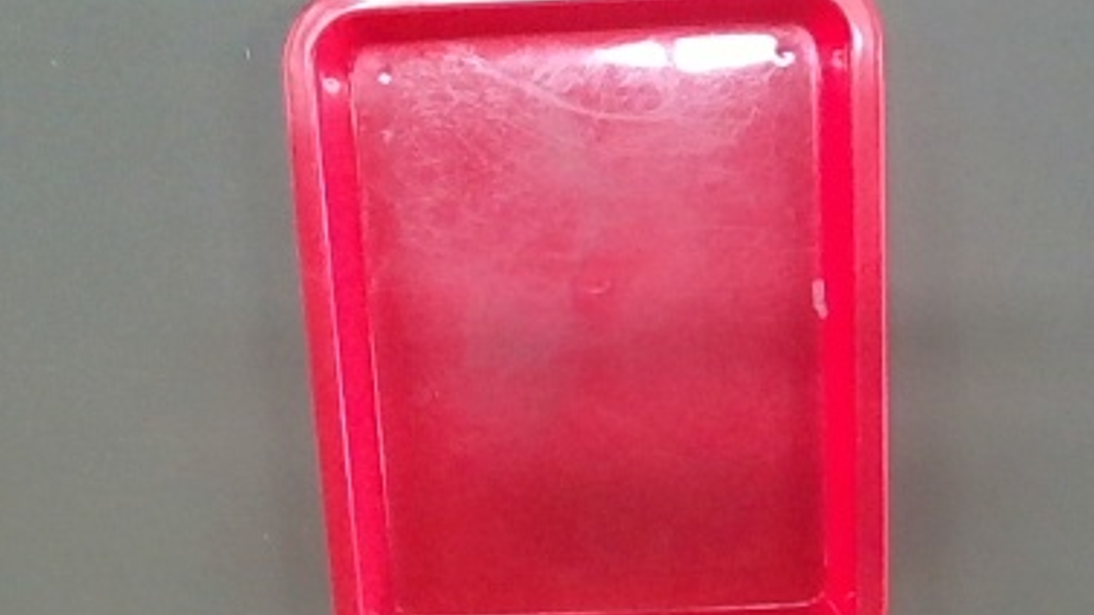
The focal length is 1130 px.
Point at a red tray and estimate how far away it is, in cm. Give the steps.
Pixel: (590, 192)
Edge pixels: (311, 343), (882, 313)
Span in pixels = √((882 − 311)² + (343 − 313)²) = 572 px
Physical span ≈ 26.4 cm
Distance = focal length × physical span / span in pixels = 1130 × 26.4 / 572 = 52.2 cm
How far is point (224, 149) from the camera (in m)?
0.533
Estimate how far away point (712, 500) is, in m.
0.555
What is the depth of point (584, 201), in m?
0.532
